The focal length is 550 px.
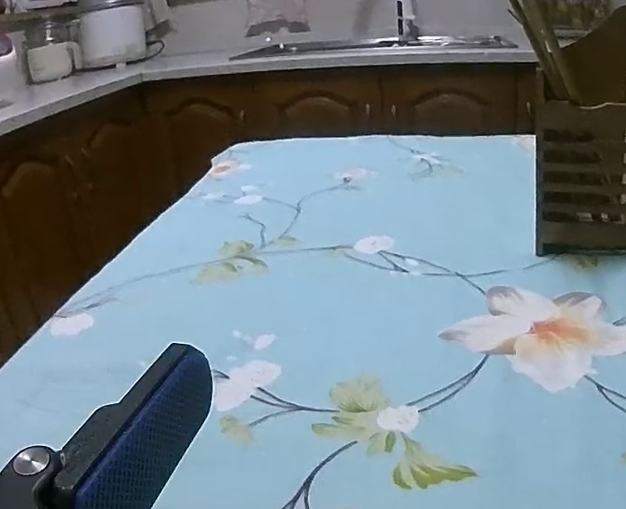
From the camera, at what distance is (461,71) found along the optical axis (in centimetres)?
131.2

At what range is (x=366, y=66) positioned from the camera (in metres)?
1.362

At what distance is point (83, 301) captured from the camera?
0.385 m

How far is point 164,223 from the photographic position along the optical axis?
516 mm

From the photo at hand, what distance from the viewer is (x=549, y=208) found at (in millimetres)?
369

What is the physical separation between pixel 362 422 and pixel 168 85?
56.77 inches

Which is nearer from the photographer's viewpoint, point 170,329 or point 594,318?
point 594,318

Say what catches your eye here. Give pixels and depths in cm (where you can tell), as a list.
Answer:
- sink (370, 44)
- blue floral cloth (326, 298): 36.5 cm

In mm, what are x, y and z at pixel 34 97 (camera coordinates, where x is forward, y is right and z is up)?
(1292, -766, 382)

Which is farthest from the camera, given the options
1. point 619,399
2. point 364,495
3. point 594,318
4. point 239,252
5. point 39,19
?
point 39,19

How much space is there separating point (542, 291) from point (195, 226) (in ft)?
1.018

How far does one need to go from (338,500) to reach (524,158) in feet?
1.612

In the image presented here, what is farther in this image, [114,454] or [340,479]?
[340,479]

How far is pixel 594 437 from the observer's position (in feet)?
0.713

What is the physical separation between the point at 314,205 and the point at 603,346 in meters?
0.312

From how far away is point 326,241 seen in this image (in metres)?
0.449

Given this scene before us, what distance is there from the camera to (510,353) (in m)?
0.285

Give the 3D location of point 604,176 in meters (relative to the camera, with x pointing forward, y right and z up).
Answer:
(0.344, 0.204, 0.053)
